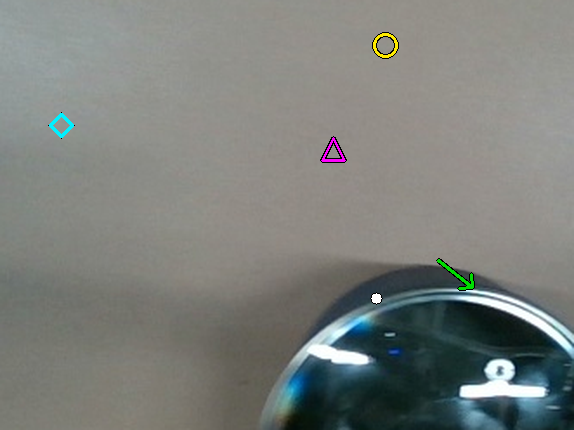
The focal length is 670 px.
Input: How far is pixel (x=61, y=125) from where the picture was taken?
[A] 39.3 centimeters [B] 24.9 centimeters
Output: A
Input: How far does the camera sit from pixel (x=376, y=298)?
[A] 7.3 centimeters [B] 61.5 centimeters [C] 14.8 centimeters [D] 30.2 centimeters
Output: D
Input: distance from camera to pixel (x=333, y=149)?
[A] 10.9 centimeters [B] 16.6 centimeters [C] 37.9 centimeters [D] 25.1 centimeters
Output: C
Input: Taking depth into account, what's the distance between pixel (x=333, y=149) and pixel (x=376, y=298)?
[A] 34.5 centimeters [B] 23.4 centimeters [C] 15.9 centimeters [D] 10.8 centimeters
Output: D
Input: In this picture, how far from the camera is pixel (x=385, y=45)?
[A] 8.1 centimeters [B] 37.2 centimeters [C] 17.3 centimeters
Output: B
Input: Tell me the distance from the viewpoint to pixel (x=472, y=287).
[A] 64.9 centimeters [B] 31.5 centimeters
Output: B
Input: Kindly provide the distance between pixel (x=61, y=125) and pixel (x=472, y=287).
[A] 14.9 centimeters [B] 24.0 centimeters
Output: B
